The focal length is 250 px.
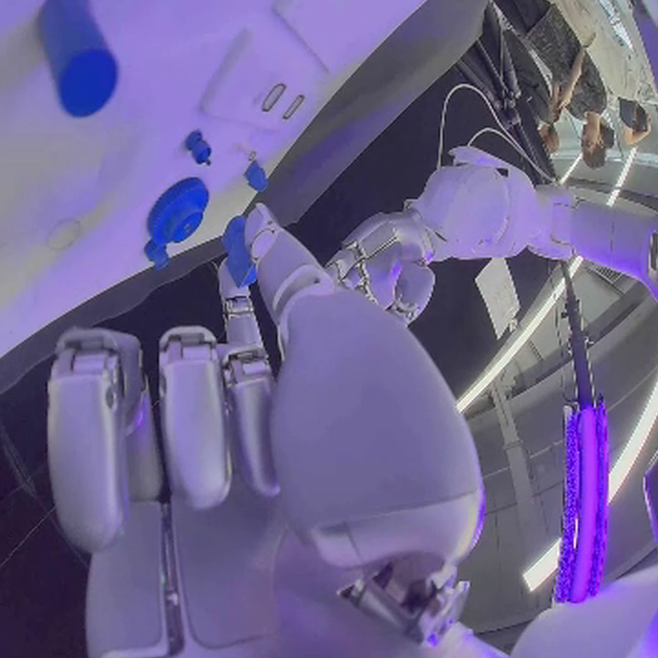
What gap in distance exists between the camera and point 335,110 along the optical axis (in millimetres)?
275

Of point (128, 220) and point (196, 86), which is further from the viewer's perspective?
point (128, 220)

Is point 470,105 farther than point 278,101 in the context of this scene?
Yes

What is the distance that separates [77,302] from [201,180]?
0.146 meters

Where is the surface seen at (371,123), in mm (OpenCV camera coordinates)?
(100, -345, 449)

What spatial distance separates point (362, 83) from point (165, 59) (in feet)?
0.877

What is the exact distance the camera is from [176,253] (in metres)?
0.256

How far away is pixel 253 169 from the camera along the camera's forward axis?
0.236 m

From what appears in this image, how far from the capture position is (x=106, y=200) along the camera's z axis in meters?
0.106

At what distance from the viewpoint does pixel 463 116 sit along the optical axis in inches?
22.05

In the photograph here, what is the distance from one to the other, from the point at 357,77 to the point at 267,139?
5.08 inches

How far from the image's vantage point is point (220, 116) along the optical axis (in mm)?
131

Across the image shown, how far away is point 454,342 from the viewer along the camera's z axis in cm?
112.0

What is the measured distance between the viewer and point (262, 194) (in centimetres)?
34.1

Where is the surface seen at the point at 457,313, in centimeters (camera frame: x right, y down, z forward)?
(61.2, -5.4, 109.3)

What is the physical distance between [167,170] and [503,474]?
3409 mm

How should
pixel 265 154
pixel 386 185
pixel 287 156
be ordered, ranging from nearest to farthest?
pixel 265 154 → pixel 287 156 → pixel 386 185
